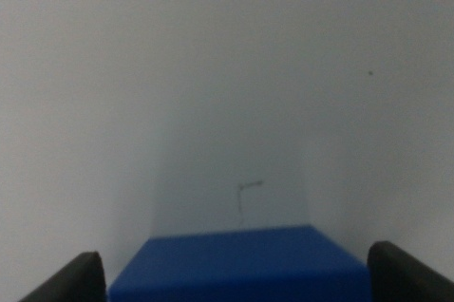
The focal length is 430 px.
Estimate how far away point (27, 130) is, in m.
0.145
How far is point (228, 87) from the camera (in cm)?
14.6
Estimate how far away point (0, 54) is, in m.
0.145
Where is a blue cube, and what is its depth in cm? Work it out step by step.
Location: (239, 284)
Opposite edges: (114, 283), (369, 283)
Span in pixels = 369 − 114 = 255 px
True span ≈ 6.3 cm
Depth = focal length × true span ÷ span in pixels = 430 × 6.3 ÷ 255 = 10.6 cm
